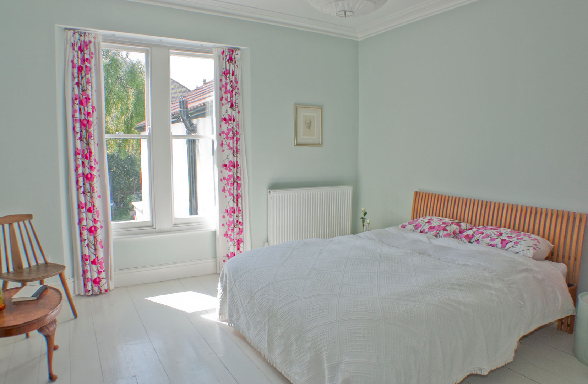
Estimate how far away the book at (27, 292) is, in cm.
305.1
